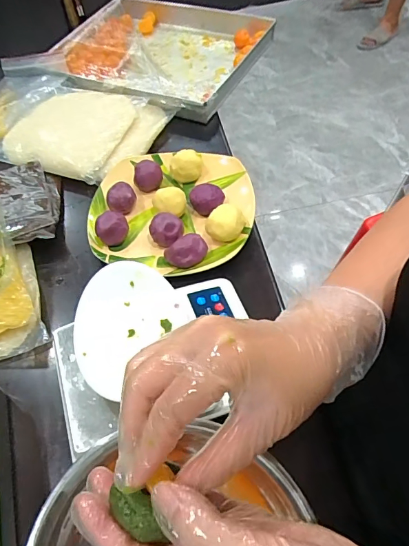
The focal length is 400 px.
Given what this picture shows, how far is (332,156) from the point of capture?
179.7 centimetres

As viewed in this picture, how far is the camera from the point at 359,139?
6.141 ft

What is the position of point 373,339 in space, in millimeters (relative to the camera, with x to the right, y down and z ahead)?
(106, 42, 261)

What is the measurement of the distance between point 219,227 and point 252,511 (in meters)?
0.329

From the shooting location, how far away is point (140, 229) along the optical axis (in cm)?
54.7

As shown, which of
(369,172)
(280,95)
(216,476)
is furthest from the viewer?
(280,95)

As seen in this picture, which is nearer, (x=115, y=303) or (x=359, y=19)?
(x=115, y=303)

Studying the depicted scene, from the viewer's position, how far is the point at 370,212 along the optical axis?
5.310 ft

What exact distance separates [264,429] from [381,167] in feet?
5.774

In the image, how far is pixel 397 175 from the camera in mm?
1691

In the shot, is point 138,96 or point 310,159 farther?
point 310,159

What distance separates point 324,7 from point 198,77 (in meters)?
2.159

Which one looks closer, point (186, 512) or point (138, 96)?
point (186, 512)

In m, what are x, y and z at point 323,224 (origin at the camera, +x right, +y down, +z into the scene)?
(0.440, -0.179, 1.552)

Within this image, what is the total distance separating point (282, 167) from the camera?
1758mm

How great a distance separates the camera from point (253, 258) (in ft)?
1.653

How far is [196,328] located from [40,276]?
361 mm

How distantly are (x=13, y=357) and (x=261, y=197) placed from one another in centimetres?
135.7

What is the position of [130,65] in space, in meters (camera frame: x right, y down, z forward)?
(-0.134, -0.369, 0.727)

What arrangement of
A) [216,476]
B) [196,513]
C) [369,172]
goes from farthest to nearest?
[369,172], [216,476], [196,513]

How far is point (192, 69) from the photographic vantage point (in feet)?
2.568

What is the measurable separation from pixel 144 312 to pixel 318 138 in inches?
65.82

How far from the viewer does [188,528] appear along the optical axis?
171 millimetres
